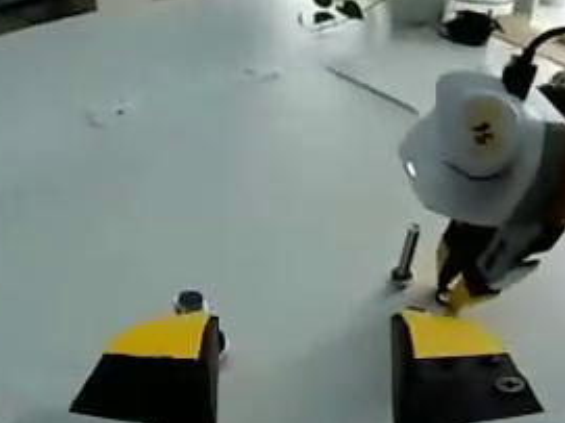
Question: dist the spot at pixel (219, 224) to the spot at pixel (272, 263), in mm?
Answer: About 70 mm, straight-line.

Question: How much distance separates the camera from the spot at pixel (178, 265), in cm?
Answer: It's roughly 37.0 cm from the lens.

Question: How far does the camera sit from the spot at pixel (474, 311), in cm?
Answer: 32.9 cm from the camera.

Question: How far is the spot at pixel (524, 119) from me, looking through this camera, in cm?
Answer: Somewhere near 17.8 cm.

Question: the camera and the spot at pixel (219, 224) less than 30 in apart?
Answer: Yes

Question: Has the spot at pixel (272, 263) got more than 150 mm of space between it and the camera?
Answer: Yes

